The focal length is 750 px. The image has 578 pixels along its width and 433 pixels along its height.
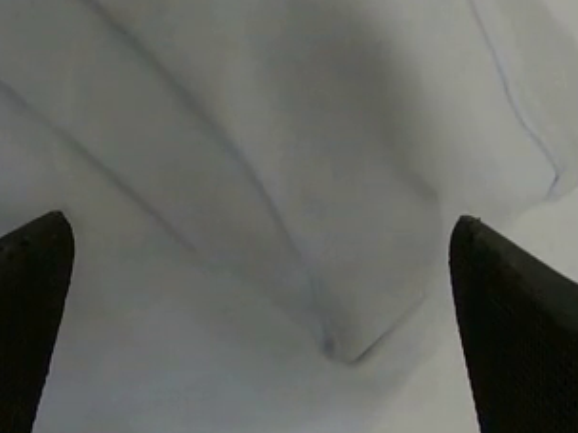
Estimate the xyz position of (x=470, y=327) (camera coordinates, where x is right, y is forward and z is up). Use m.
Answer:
(0.032, 0.134, -0.019)

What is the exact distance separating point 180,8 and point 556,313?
95 millimetres

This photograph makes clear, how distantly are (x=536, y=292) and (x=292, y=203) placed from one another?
3.43 inches

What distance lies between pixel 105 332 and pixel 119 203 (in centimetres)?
3.3

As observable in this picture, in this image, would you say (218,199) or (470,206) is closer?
(218,199)

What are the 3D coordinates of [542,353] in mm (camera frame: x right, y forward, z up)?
(32, 97, -17)

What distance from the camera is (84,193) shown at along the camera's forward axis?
0.160 meters

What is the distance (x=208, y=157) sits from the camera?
0.551ft

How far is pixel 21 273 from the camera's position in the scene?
12.3 cm

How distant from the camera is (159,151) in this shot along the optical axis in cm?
16.2

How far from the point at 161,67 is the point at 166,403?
87 mm

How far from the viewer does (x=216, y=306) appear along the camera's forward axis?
18.7 centimetres

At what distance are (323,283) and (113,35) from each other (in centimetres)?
8.6

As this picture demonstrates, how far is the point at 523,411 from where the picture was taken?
10.5 centimetres

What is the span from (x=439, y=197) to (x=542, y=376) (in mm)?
108

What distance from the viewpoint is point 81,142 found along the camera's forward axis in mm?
154

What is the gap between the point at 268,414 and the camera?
0.691 ft

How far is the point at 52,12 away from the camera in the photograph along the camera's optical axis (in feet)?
0.461

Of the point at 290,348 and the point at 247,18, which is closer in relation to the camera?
the point at 247,18

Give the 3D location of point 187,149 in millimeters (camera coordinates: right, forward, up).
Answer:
(-22, 165, 15)
